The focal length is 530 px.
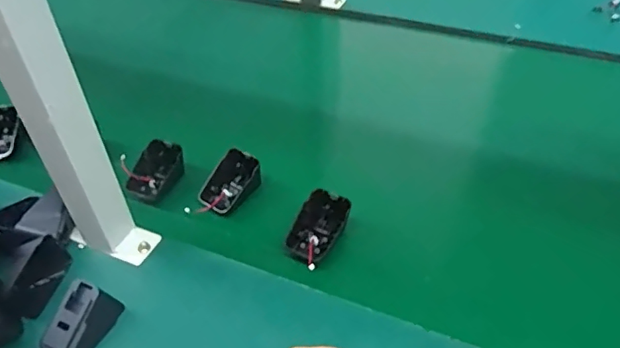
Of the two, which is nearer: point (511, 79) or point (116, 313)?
point (116, 313)

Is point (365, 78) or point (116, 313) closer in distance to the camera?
point (116, 313)

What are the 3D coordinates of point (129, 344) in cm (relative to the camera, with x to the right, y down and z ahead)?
(-16.0, 15.1, 46.0)

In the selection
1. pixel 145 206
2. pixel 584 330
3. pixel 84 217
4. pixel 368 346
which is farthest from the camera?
pixel 584 330

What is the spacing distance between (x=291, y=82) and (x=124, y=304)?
459mm

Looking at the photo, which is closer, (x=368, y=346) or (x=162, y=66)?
(x=368, y=346)

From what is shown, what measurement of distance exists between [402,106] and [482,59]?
134 mm

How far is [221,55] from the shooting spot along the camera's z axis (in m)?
0.830

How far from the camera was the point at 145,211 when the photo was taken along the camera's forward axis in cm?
58.7

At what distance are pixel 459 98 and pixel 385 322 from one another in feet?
1.504

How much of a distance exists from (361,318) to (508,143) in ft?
1.506

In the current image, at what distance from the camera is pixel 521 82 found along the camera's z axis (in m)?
0.795

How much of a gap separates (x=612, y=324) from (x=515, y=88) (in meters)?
0.362

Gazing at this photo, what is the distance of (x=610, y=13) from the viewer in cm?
83.5

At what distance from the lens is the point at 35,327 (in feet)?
1.527

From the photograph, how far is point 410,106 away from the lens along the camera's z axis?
0.829m

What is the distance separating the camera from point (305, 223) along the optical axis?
1.781ft

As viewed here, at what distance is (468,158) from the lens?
0.831m

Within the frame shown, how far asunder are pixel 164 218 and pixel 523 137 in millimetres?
535

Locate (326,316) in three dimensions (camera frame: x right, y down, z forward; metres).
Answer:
(0.014, 0.128, 0.472)

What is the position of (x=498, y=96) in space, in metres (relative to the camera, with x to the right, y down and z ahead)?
(0.279, -0.114, 0.806)

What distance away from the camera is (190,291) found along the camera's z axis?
496mm

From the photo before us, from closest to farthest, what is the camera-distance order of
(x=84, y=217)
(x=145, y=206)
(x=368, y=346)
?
1. (x=368, y=346)
2. (x=84, y=217)
3. (x=145, y=206)
